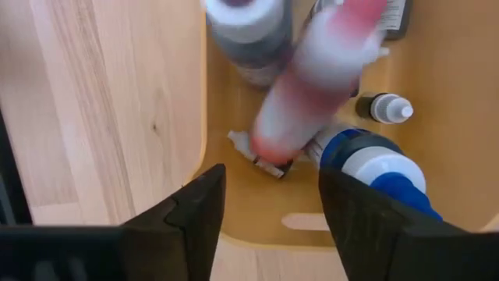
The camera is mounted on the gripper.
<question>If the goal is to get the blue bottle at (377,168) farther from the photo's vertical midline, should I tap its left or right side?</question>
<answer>left</answer>
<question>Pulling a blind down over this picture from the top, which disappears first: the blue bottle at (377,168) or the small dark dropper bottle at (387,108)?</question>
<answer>the small dark dropper bottle</answer>
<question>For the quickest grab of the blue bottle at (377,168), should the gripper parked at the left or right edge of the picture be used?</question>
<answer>right</answer>
